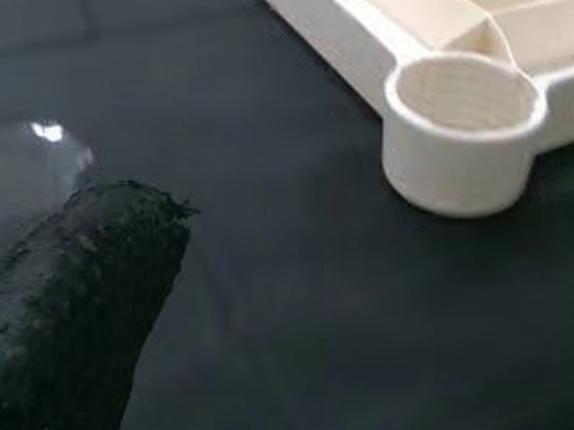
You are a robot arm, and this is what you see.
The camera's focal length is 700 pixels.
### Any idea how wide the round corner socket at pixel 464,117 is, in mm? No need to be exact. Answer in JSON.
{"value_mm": 50}

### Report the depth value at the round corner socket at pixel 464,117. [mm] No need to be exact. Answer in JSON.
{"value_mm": 255}

